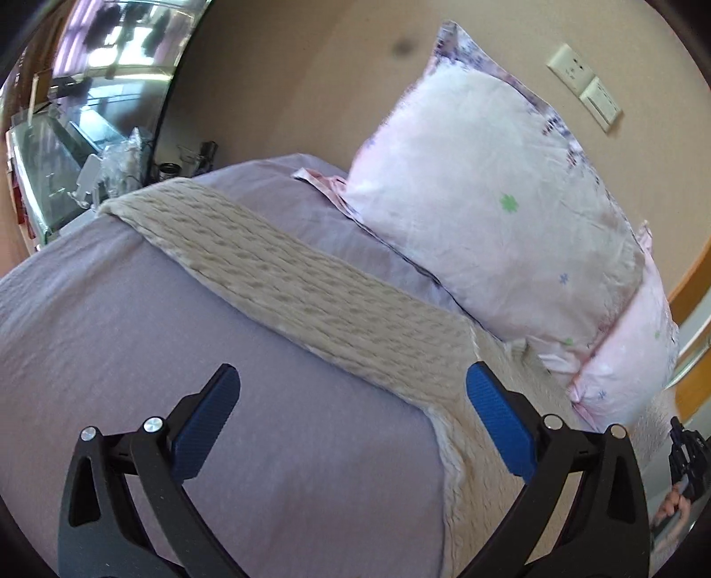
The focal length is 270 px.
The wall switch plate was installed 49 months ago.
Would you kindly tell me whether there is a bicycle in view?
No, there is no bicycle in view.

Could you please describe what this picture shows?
A beige knitted garment lies on a bed with a pale purple sheet and floral-patterned pillows, seen from between the two fingers of a gripper.

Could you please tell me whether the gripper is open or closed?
It is open.

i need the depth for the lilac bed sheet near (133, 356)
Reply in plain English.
The camera is separated from the lilac bed sheet near (133, 356) by 0.112 m.

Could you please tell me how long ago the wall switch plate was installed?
The wall switch plate was installed 49 months ago.

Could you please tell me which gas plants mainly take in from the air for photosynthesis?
Carbon dioxide.

